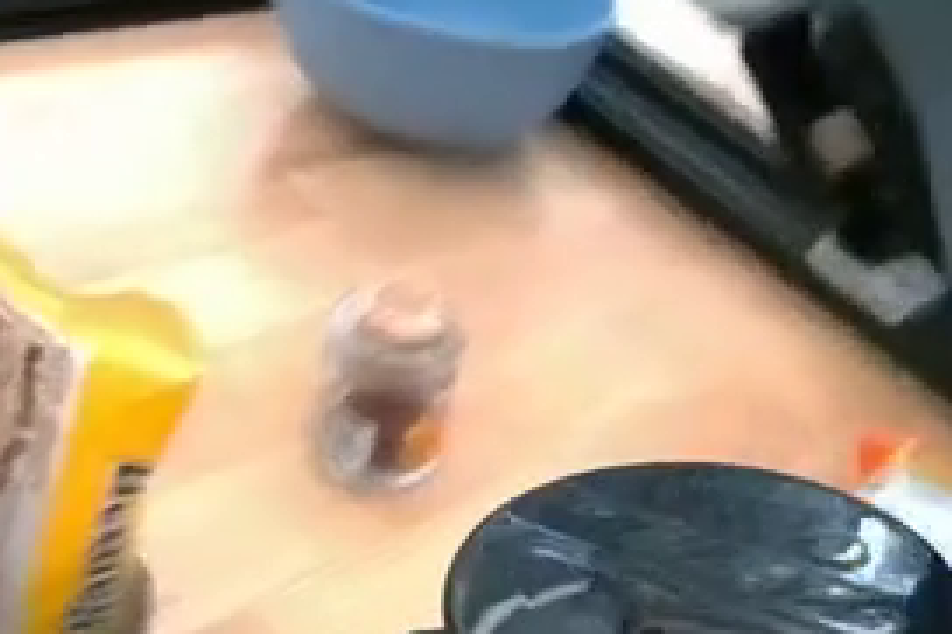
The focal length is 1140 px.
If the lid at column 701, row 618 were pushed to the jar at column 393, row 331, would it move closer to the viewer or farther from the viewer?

farther

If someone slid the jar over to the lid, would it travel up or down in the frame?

down

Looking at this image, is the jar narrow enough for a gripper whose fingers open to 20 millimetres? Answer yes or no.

no

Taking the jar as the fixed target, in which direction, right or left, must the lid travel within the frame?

left

